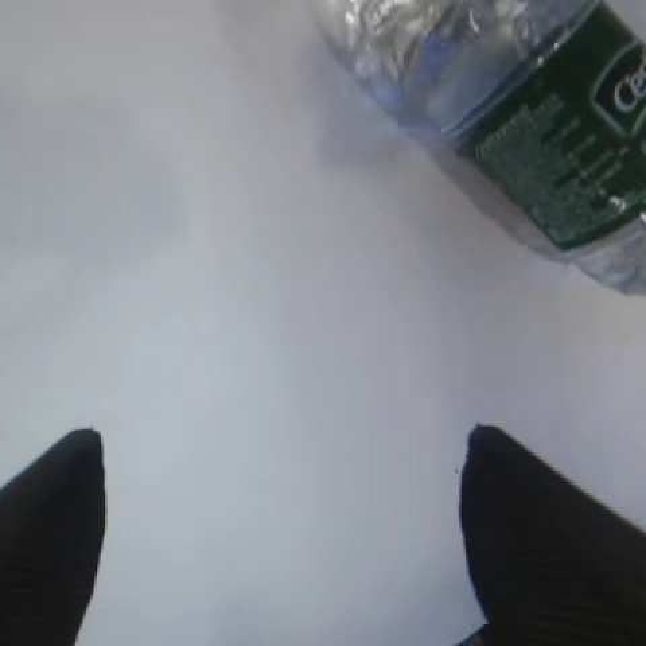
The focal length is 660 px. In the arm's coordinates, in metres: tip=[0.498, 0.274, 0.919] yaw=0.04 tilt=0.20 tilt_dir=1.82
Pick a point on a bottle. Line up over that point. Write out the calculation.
Bottle: pixel (545, 93)
Going straight down, the gripper lands at: (291, 319)
Offset right in the image ≈ 0.072 m
Offset up in the image ≈ 0.078 m
Image right, in the arm's axes = (cos(yaw), sin(yaw)) = (cos(0.04), sin(0.04)) = (0.999, 0.040)
Image up, in the arm's axes = (-sin(yaw), cos(yaw)) = (-0.040, 0.999)
Move = offset right × image right + offset up × image up = 0.072 × (0.999, 0.040) + 0.078 × (-0.040, 0.999) = (0.069, 0.081) m
New position = tip + move = (0.498, 0.274) + (0.069, 0.081) = (0.567, 0.355) m
Length of the move = √(0.069² + 0.081²) = 0.106 m
Already lined up (within 0.02 m)? 0.106 ≥ 0.02, so no
